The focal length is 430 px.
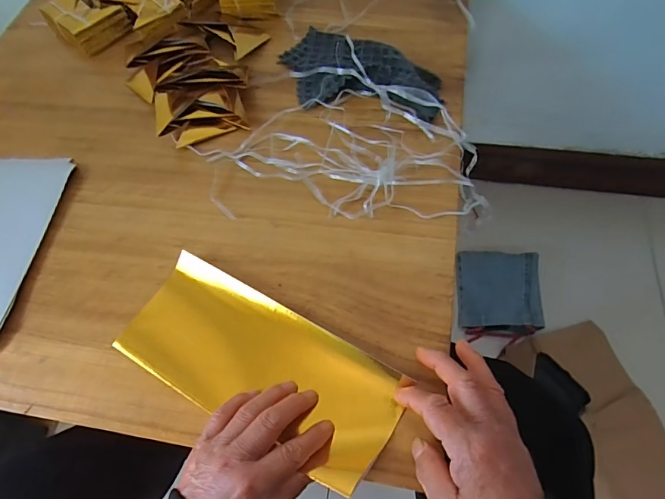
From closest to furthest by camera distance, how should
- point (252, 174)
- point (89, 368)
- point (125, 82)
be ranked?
1. point (89, 368)
2. point (252, 174)
3. point (125, 82)

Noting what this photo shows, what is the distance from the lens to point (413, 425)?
34.0cm

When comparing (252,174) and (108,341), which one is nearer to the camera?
(108,341)

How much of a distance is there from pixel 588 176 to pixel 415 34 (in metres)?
0.553

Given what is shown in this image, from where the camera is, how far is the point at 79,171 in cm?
49.4

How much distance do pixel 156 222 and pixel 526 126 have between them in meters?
0.746

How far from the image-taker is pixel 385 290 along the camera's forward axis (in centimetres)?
39.5

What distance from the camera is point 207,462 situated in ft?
1.012

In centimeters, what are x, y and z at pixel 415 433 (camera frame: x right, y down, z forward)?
(6.5, 14.4, 33.7)

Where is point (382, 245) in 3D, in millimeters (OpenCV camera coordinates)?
(49, -4, 418)

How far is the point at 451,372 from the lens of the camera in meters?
0.325

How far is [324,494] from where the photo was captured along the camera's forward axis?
0.727 m

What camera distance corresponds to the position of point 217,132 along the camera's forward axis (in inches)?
19.81

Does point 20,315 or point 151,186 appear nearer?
point 20,315

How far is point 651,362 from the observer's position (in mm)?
791

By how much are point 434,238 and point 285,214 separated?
15.3 centimetres

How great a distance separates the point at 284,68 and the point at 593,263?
73.0 cm

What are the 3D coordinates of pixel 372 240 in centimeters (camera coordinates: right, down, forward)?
(3.9, -0.9, 42.1)

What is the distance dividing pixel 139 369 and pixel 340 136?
30.7cm

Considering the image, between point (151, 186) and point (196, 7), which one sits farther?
point (196, 7)

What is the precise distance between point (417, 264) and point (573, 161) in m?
0.672

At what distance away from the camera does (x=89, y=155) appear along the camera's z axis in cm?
50.9

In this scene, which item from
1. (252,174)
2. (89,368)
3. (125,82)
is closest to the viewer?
(89,368)
